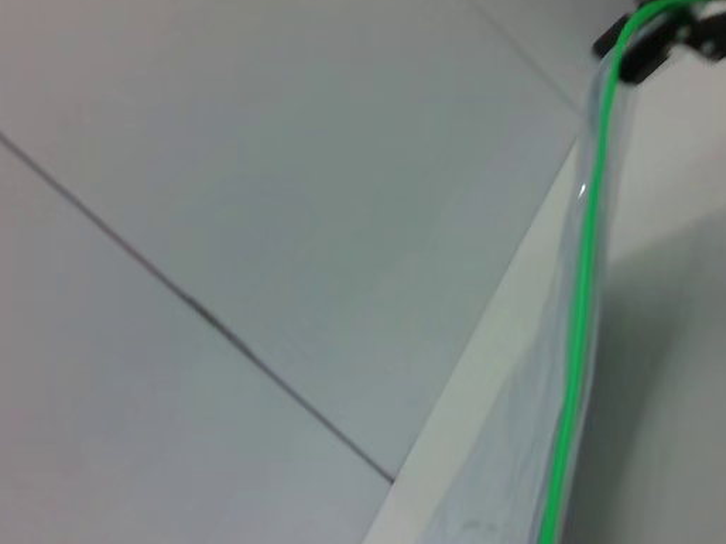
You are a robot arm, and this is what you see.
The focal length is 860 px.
hey which is further back, the spot at pixel (713, 365) or the spot at pixel (377, 106)
the spot at pixel (377, 106)
hey which is further back, the spot at pixel (339, 465) or the spot at pixel (126, 522)
the spot at pixel (339, 465)
hey which is further back, the spot at pixel (242, 231) or the spot at pixel (57, 534)
the spot at pixel (242, 231)
i need the depth for the spot at pixel (370, 533)
(in inches)
19.1 in
I need the actual distance from the spot at pixel (126, 522) to the spot at pixel (339, 465), not the on-screen one. (in inches)
4.9 in
